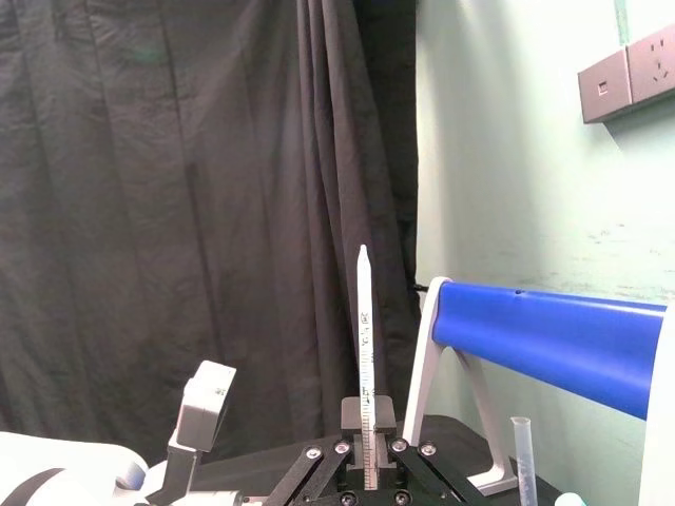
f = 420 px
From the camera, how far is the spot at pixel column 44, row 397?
Estimated at 111.7 centimeters.

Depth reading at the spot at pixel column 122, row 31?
It's 111.2 centimeters away.

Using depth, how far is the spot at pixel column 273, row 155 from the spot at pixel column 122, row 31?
Best guess: 52.5 centimeters.

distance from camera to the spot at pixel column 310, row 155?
Roughly 103.0 centimeters.

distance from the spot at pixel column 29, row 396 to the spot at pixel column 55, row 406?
approx 7.4 centimeters

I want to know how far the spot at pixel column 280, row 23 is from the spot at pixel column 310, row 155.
It comes to 41.9 centimeters.

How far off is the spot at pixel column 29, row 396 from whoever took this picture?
Roughly 111.4 centimeters.

